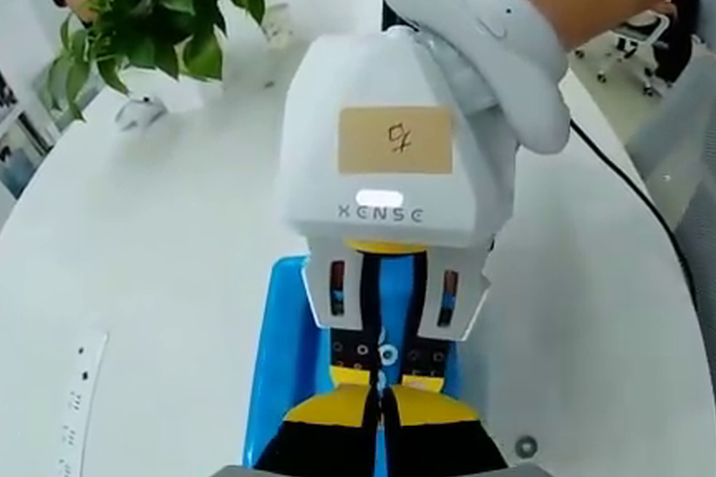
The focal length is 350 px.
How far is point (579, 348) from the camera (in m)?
0.222
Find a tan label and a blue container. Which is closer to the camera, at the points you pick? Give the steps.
Tan label: at (406, 139), depth ~ 7.7 cm
Blue container: at (292, 371), depth ~ 23.1 cm
Comparison: 7.7 < 23.1
Closer: tan label
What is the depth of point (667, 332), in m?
0.210
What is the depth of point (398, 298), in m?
0.262
